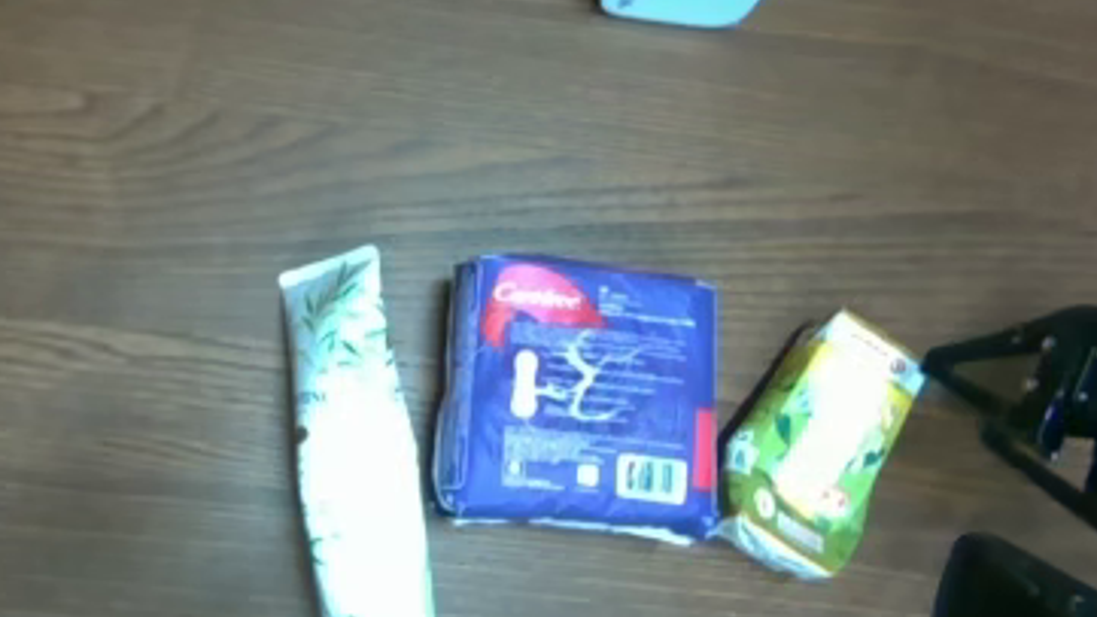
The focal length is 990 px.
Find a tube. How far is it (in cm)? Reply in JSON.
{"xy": [357, 463], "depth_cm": 44.5}
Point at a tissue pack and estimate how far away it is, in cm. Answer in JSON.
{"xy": [581, 363], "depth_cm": 46.3}
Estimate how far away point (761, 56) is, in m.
0.589
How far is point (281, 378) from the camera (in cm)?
49.7
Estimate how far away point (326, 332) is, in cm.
45.8
